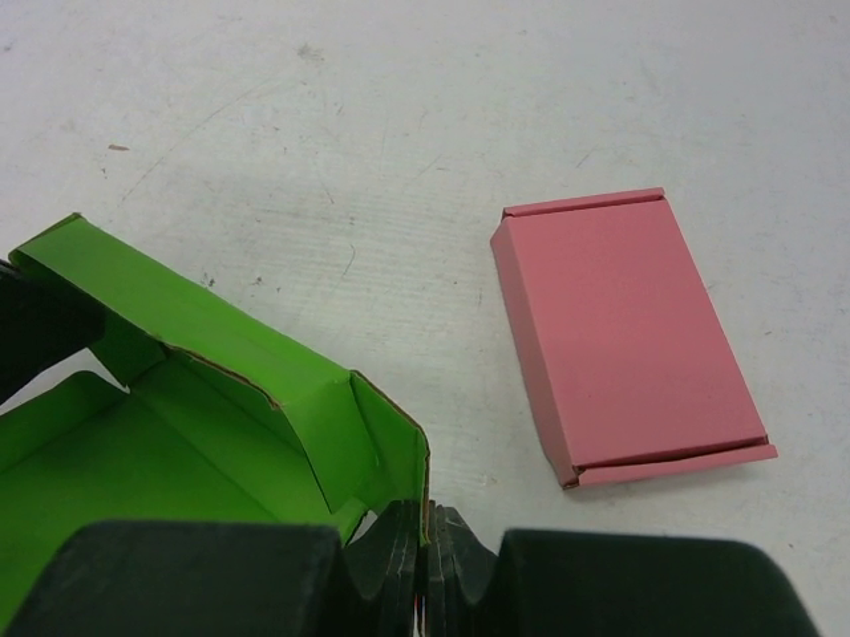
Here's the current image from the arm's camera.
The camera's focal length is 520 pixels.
(1) Which way does the green paper box at pixel 234,424 travel if it's shoved inward, toward the photo's middle, right or left?
Solution: right
(2) Turning the picture 90 degrees clockwise into portrait, which half would hold the smooth pink box at pixel 635,385, the bottom or top?
Solution: bottom
